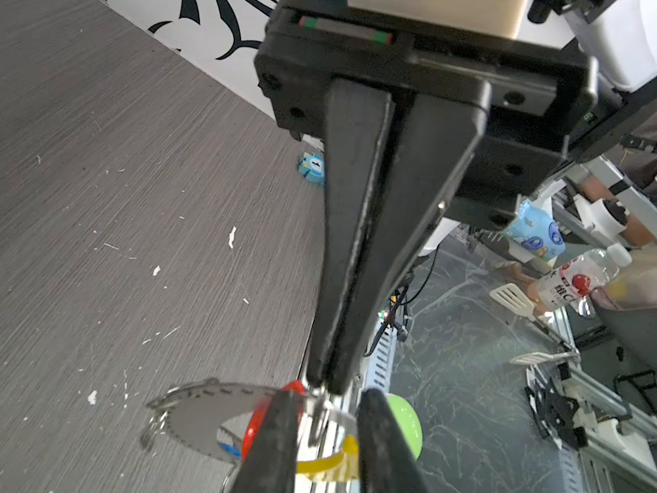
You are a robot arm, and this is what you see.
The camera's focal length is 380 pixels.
Tell me the distance between the camera and the point at (391, 73). (in centimeters) Return JSON.
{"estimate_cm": 10.3}
what's the gap in depth from the point at (158, 239) to the point at (457, 317)
(in centimeters) Return JSON.
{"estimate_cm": 21.7}
depth of the point at (306, 444)
(in centimeters) Return JSON.
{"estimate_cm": 13.2}
Could you work out the distance between the point at (306, 444) and the point at (457, 317), in centimeters? Return JSON.
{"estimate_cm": 61.5}
